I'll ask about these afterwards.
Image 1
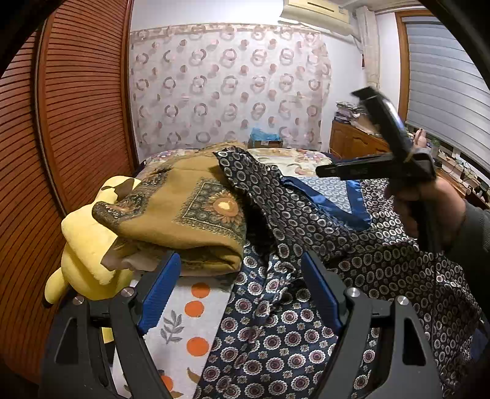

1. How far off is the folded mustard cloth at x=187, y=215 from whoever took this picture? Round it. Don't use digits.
twenty-one centimetres
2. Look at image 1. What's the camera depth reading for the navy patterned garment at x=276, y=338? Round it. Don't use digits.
fifteen centimetres
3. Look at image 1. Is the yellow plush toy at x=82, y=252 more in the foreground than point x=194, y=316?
no
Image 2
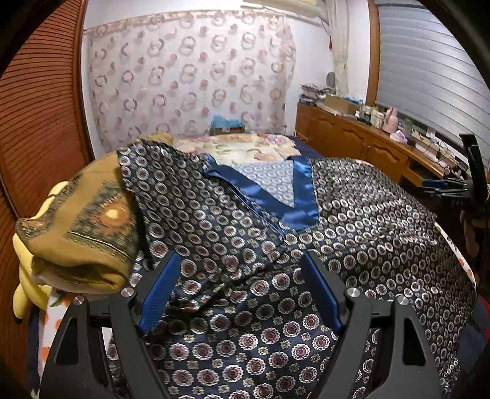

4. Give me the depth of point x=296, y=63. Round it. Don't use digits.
one hundred seventy-three centimetres
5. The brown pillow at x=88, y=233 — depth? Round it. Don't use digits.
fourteen centimetres
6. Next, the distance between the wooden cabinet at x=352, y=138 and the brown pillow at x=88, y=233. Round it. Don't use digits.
one hundred eighty-two centimetres
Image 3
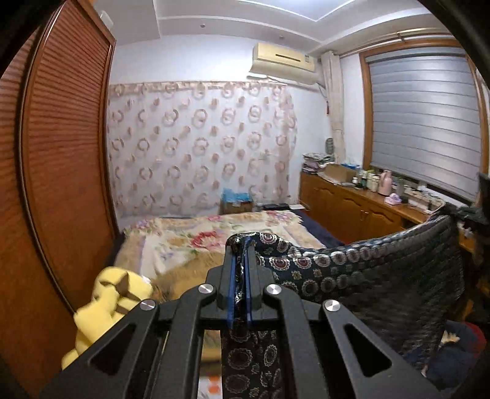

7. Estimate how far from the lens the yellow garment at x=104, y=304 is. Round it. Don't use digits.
thirty-eight centimetres
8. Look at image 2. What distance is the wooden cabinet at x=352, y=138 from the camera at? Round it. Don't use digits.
one hundred forty centimetres
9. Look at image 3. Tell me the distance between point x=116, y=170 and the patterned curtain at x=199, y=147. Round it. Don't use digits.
one hundred seven centimetres
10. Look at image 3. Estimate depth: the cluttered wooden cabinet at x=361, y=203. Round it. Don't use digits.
one hundred fifty-two centimetres
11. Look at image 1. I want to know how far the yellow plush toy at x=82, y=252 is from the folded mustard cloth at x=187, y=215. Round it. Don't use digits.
thirty centimetres
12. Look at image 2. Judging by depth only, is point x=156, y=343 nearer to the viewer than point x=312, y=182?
yes
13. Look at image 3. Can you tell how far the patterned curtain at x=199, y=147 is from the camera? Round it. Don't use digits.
two hundred eight centimetres
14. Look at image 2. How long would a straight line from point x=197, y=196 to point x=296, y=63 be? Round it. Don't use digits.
two hundred thirty-seven centimetres
